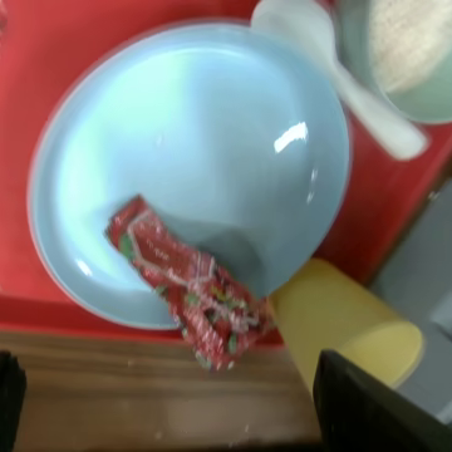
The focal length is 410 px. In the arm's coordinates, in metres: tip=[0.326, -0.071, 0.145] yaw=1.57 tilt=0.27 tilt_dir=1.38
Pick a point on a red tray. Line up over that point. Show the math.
Red tray: at (15, 49)
Going straight down, the gripper lands at: (96, 163)
Offset right in the image ≈ -0.032 m
Offset up in the image ≈ 0.057 m
Image right, in the arm's axes = (cos(yaw), sin(yaw)) = (cos(1.57), sin(1.57)) = (0.001, 1.000)
Image up, in the arm's axes = (-sin(yaw), cos(yaw)) = (-1.000, 0.001)
Move = offset right × image right + offset up × image up = -0.032 × (0.001, 1.000) + 0.057 × (-1.000, 0.001) = (-0.057, -0.032) m
New position = tip + move = (0.326, -0.071) + (-0.057, -0.032) = (0.269, -0.103) m
Distance to move = √((-0.057)² + (-0.032)²) = 0.065 m
Lined up before the move (within 0.02 m)? 0.065 ≥ 0.02, so no
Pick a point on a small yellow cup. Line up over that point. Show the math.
Small yellow cup: at (332, 315)
Going straight down, the gripper lands at: (96, 163)
Offset right in the image ≈ 0.127 m
Offset up in the image ≈ -0.087 m
Image right, in the arm's axes = (cos(yaw), sin(yaw)) = (cos(1.57), sin(1.57)) = (0.001, 1.000)
Image up, in the arm's axes = (-sin(yaw), cos(yaw)) = (-1.000, 0.001)
Move = offset right × image right + offset up × image up = 0.127 × (0.001, 1.000) + (-0.087) × (-1.000, 0.001) = (0.087, 0.127) m
New position = tip + move = (0.326, -0.071) + (0.087, 0.127) = (0.413, 0.056) m
Distance to move = √(0.087² + 0.127²) = 0.154 m
Lined up before the move (within 0.02 m)? 0.154 ≥ 0.02, so no
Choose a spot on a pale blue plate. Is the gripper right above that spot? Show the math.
Pale blue plate: at (200, 124)
Going straight down, the gripper lands at: (96, 163)
Offset right in the image ≈ 0.058 m
Offset up in the image ≈ 0.017 m
Image right, in the arm's axes = (cos(yaw), sin(yaw)) = (cos(1.57), sin(1.57)) = (0.001, 1.000)
Image up, in the arm's axes = (-sin(yaw), cos(yaw)) = (-1.000, 0.001)
Move = offset right × image right + offset up × image up = 0.058 × (0.001, 1.000) + 0.017 × (-1.000, 0.001) = (-0.017, 0.058) m
New position = tip + move = (0.326, -0.071) + (-0.017, 0.058) = (0.309, -0.013) m
Distance to move = √((-0.017)² + 0.058²) = 0.060 m
Lined up (within 0.02 m)? 0.060 ≥ 0.02, so no
